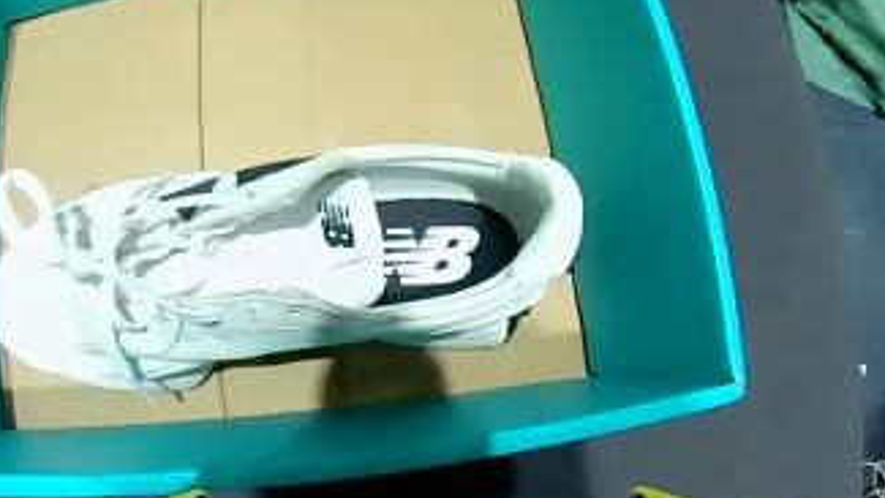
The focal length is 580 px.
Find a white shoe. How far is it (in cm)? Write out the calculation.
Pixel: (276, 268)
Opposite edges: (280, 166), (292, 353)
Size in the image = √((292 - 280)² + (353 - 166)²) = 187 px
Physical size ≈ 7.5 cm
Depth = focal length · physical size / size in the image = 580 · 7.5 / 187 = 23.3 cm
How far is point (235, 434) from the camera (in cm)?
23.9
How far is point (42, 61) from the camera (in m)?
0.298
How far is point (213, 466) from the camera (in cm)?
17.1
